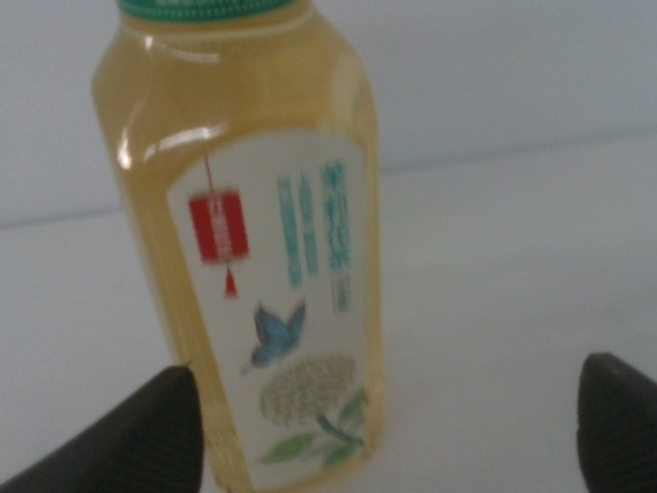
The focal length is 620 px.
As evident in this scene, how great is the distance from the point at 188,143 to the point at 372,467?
12.4 cm

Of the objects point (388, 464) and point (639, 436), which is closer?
point (639, 436)

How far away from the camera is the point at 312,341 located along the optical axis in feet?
0.582

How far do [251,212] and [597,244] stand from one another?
7.97 inches

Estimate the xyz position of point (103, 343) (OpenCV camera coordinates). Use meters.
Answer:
(-0.092, 0.040, 0.263)

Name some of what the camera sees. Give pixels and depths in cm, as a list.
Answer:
- bottle (253, 260): 15.8 cm

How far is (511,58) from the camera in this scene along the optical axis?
12.74 inches

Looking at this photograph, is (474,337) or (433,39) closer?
(474,337)

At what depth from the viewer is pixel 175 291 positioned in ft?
0.526

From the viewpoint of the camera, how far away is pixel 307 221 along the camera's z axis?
16.4 centimetres

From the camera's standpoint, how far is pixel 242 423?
0.183 m

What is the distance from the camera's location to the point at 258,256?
15.8 cm

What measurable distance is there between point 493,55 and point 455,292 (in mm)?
133

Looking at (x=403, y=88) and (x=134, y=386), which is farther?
(x=403, y=88)

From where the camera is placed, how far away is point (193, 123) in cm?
17.0

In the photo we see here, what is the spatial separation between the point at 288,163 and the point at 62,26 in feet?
0.588

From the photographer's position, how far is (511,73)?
328mm

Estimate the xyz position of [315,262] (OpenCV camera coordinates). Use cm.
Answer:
(-0.4, 0.4, 16.9)
